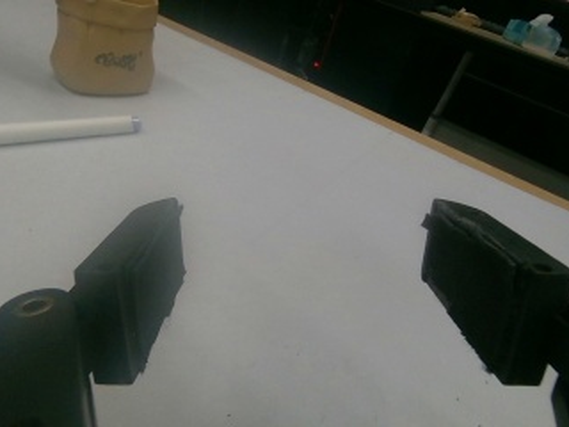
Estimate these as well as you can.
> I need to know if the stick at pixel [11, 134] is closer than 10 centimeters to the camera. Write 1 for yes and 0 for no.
0
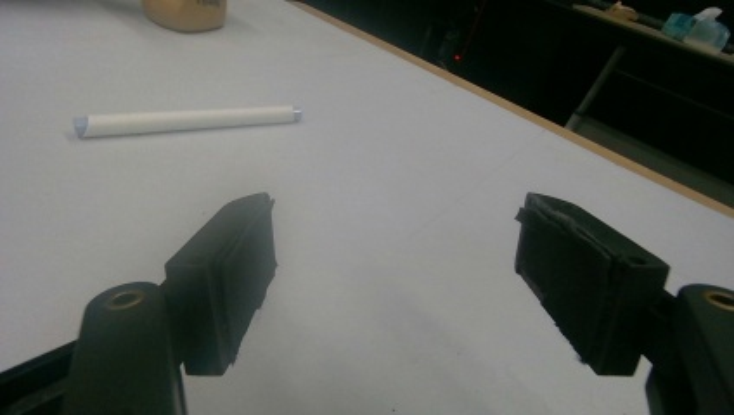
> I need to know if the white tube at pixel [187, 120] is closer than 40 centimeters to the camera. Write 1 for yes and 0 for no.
1
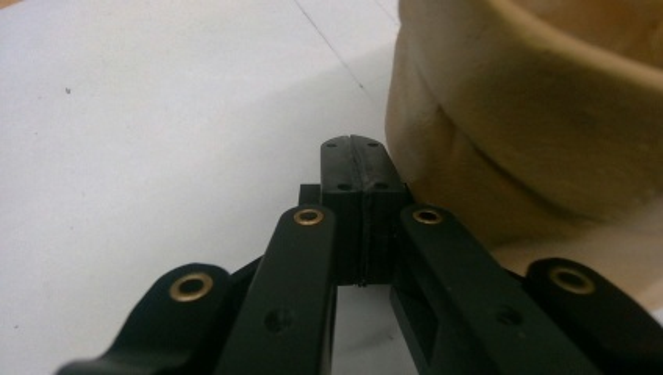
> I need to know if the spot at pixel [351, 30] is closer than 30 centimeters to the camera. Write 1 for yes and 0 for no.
1
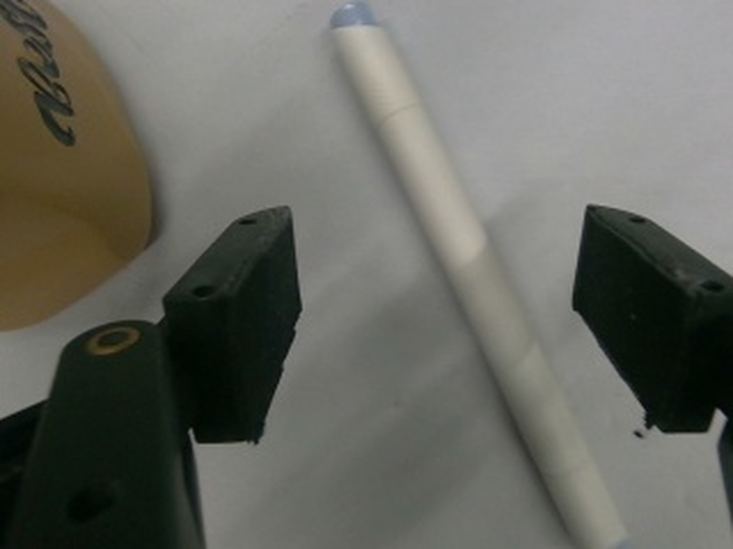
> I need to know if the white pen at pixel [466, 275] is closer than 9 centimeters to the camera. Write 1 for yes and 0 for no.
0
